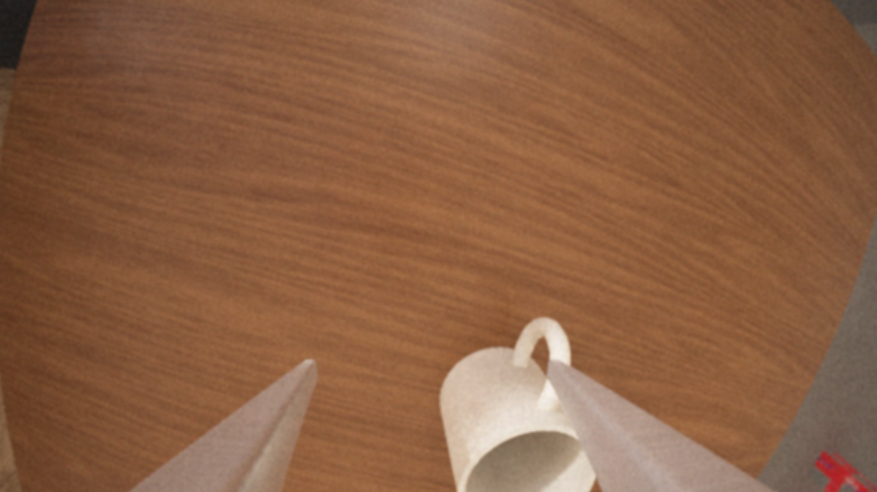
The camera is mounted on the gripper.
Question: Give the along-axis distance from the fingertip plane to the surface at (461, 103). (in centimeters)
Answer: The surface at (461, 103): 10.4 cm.

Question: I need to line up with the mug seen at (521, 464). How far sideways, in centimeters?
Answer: Roughly 6.2 cm to the right for the mug seen at (521, 464).

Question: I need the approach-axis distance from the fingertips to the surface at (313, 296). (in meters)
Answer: 0.102 m along the approach axis.

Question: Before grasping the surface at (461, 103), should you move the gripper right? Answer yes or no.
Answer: Yes.

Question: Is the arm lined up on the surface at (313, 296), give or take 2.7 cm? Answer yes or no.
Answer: No.

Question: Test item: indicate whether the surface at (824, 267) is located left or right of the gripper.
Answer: Right.

